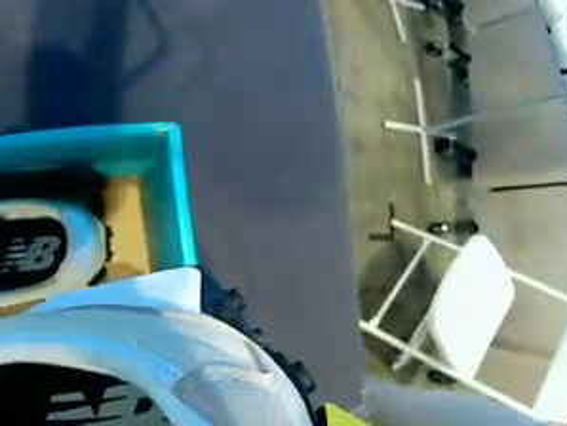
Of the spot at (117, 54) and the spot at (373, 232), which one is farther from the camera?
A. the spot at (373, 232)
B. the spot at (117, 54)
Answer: A
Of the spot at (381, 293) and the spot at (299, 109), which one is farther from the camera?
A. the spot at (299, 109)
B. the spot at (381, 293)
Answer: B
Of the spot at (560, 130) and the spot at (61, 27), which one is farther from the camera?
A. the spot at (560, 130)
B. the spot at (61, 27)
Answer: A
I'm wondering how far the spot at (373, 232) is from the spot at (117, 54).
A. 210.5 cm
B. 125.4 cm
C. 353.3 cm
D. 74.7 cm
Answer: B
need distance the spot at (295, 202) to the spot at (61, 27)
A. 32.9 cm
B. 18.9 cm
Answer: A
